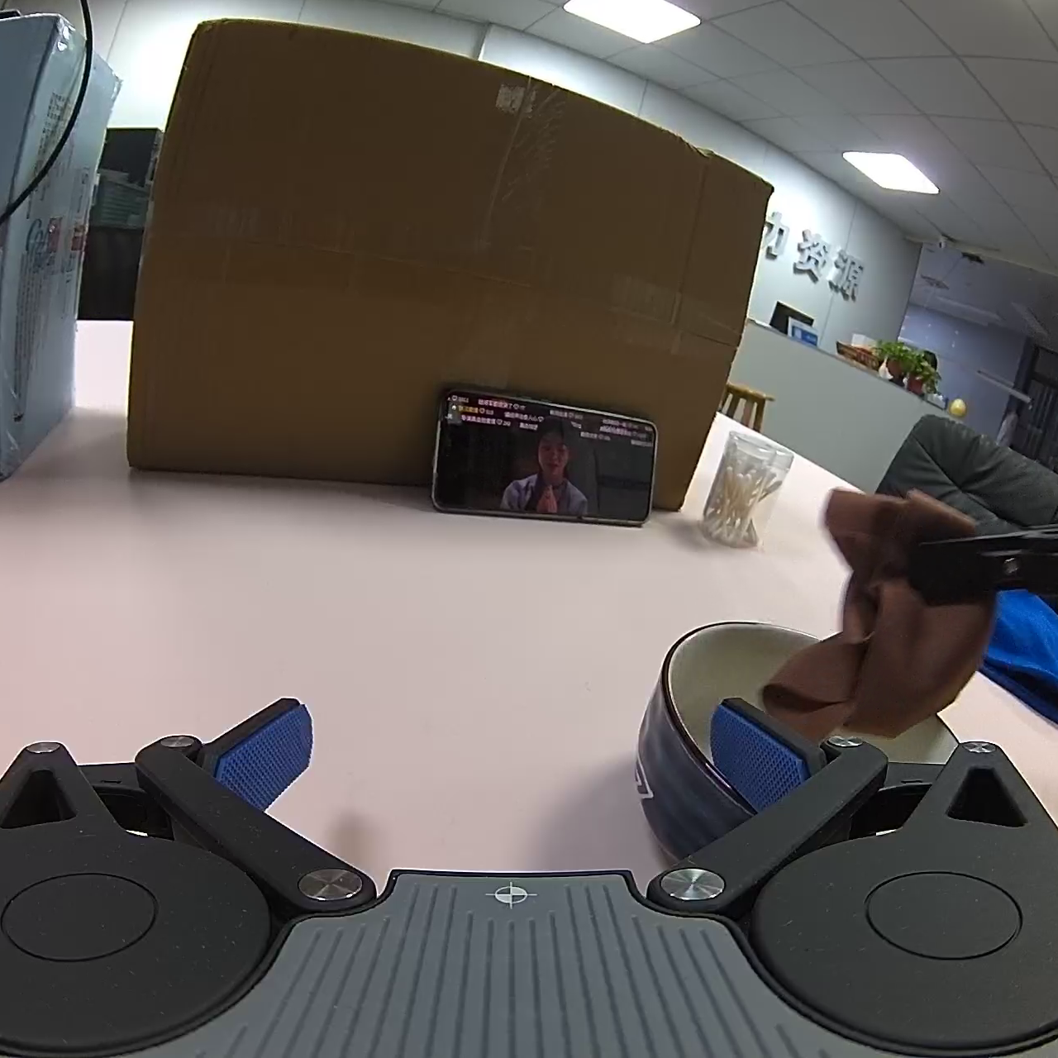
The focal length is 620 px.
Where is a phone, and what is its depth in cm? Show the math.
Position in the image: (505, 455)
Endpoints: (539, 517), (549, 402)
Apparent span = √((549 - 539)² + (517 - 402)²) = 115 px
Real span ≈ 6.9 cm
Distance = focal length × real span / apparent span = 620 × 6.9 / 115 = 37.2 cm
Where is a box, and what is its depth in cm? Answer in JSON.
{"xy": [377, 224], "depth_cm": 28.8}
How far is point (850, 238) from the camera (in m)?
4.132
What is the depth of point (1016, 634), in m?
0.365
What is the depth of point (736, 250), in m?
0.344
